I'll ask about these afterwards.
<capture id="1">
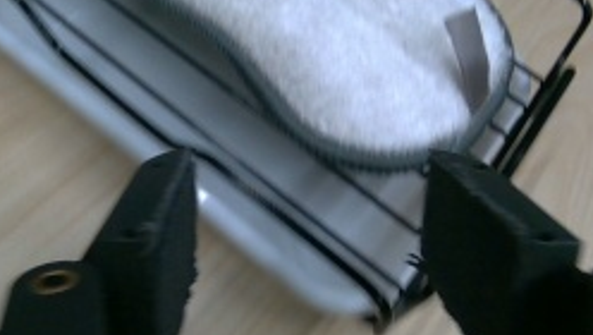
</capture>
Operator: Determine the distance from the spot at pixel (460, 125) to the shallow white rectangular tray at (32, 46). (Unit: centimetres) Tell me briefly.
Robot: Just about 15.0 cm.
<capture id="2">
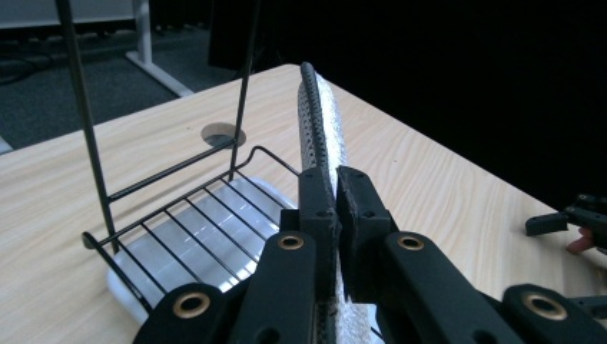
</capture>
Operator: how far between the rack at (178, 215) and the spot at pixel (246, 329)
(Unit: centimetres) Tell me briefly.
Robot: 21.8 cm or so.
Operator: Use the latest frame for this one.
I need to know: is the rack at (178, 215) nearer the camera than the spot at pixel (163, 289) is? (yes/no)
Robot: No
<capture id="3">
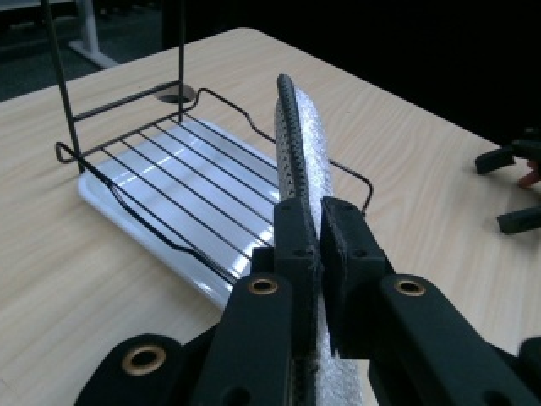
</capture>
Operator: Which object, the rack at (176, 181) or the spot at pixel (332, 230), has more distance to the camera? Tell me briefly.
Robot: I'd go with the rack at (176, 181).
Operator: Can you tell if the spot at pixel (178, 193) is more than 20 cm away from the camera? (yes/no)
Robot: Yes
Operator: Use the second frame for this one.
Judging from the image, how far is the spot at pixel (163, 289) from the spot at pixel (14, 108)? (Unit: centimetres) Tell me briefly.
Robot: The distance is about 156.6 cm.
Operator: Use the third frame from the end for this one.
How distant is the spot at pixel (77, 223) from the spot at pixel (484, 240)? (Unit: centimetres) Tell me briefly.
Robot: Approximately 13.6 cm.
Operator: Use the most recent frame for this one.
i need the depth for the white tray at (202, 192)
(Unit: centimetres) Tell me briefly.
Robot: It's roughly 32.1 cm from the lens.
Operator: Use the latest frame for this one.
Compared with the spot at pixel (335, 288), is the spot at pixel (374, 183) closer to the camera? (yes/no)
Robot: No
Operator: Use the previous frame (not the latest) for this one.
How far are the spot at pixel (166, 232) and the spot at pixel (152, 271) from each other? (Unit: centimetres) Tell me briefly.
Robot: Roughly 3.1 cm in a straight line.
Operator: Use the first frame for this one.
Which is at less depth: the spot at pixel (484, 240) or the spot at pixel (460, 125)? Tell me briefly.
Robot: Closer: the spot at pixel (484, 240)
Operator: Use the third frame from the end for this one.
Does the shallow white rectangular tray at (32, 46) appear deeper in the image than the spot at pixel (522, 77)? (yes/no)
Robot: No
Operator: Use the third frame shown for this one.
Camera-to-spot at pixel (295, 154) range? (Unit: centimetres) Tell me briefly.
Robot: Around 13.7 cm.
